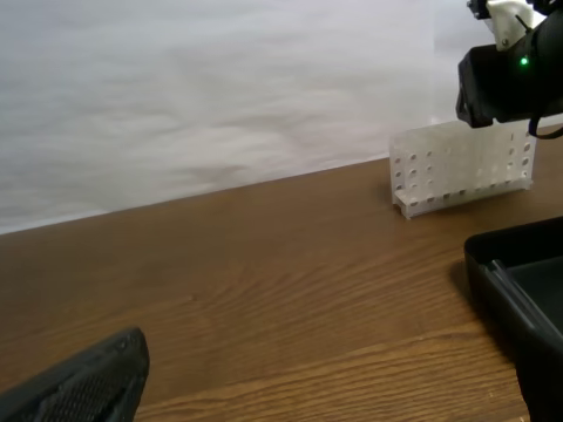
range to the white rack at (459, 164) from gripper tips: 40.7 centimetres
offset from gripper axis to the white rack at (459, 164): 13.3 centimetres to the right and 8.1 centimetres down
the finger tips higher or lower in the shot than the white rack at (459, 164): lower
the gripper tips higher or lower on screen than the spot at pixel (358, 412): higher
